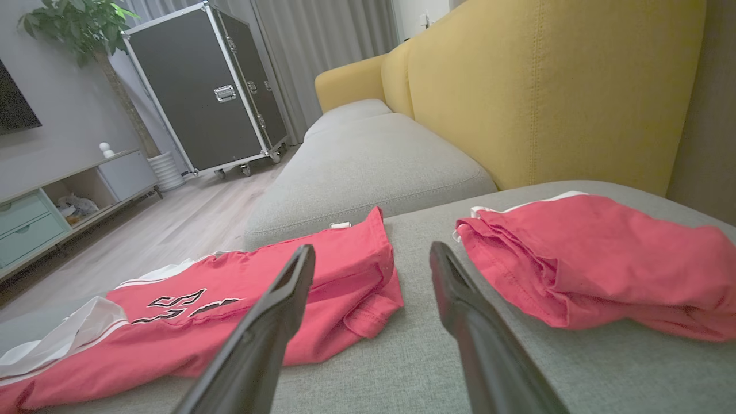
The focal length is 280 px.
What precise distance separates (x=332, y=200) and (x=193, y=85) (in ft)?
7.683

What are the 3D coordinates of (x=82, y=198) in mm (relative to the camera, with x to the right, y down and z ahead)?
(-2255, -251, 2145)

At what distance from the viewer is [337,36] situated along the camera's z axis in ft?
9.925

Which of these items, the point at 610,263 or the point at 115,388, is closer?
the point at 610,263

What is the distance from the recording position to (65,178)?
6.739 feet

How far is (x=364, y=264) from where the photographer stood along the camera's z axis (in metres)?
0.234

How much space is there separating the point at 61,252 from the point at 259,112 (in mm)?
1779

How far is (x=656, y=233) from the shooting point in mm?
213

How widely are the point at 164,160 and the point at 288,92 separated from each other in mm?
1496

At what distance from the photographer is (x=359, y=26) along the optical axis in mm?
2996

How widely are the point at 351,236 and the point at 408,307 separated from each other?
0.149 m

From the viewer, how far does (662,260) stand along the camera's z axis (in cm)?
17.2

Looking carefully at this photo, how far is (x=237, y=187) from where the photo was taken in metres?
2.314

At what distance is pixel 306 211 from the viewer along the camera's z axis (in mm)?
578

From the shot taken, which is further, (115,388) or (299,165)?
(299,165)

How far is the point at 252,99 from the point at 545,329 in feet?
9.041

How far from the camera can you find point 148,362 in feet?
0.712

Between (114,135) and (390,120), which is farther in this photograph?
(114,135)

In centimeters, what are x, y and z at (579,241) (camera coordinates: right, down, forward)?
(15.4, 0.9, 20.4)

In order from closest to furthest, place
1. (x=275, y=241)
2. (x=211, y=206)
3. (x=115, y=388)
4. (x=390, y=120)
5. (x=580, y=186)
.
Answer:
(x=115, y=388)
(x=580, y=186)
(x=275, y=241)
(x=390, y=120)
(x=211, y=206)

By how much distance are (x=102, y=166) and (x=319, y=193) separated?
8.161 ft

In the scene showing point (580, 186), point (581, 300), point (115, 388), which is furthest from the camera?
point (580, 186)

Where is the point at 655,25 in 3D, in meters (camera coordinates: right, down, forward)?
(0.422, -0.301, 0.385)
